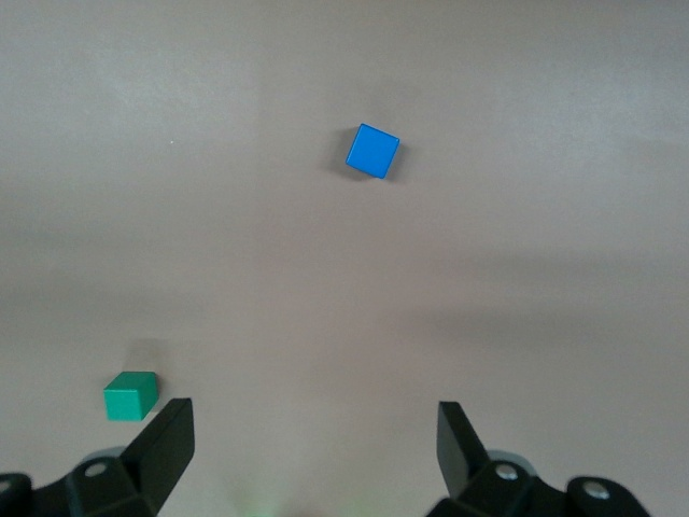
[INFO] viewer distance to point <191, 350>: 600 millimeters.
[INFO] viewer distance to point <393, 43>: 500 millimeters.
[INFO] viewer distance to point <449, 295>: 581 millimeters.
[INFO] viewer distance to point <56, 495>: 101 millimeters.
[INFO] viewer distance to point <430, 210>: 552 millimeters.
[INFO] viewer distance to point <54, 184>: 540 millimeters.
